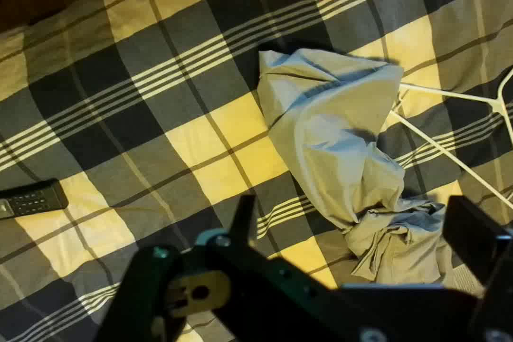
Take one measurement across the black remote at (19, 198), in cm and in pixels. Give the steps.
True size ≈ 5.1 cm
Edges: (17, 187), (23, 216)
Size in pixels = √((23 − 17)² + (216 − 187)²) = 30 px
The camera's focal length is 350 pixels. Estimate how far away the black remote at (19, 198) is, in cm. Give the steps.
Depth = focal length × true size / size in pixels = 350 × 5.1 / 30 = 59.5 cm
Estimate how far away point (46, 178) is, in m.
0.59
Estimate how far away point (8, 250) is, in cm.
63.6
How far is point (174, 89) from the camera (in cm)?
55.2
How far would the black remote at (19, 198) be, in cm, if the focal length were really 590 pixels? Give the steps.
Depth = focal length × true size / size in pixels = 590 × 5.1 / 30 = 100.3 cm
